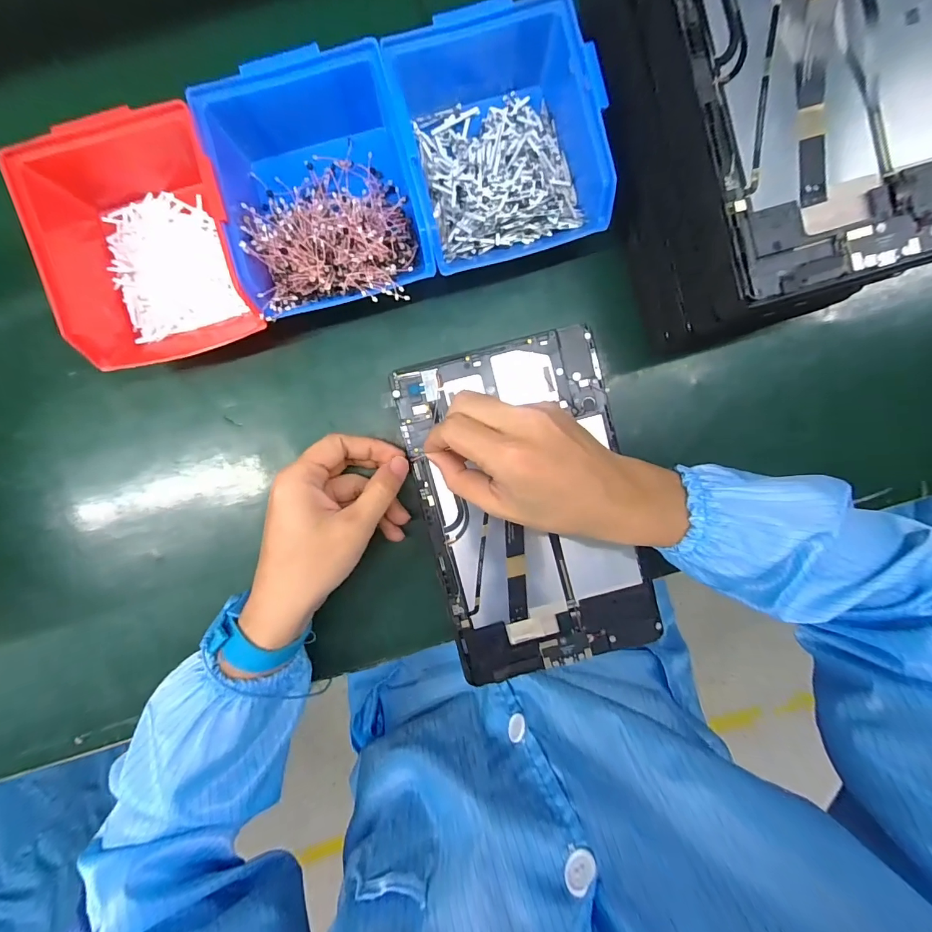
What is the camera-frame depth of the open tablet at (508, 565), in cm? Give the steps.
Opposite edges: (487, 347), (567, 663)
Real size across the line of sight: about 24.0 cm
Apparent size = sqrt((567 - 487)^2 + (663 - 347)^2) = 326 px
Focal length: about 430 px
Depth = focal length * real size / apparent size = 430 * 24.0 / 326 = 31.7 cm
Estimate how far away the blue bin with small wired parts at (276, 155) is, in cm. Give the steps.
Opposite edges: (273, 55), (345, 303)
Real size across the line of sight: about 17.7 cm
Apparent size = sqrt((345 - 273)^2 + (303 - 55)^2) = 258 px
Depth = focal length * real size / apparent size = 430 * 17.7 / 258 = 29.5 cm
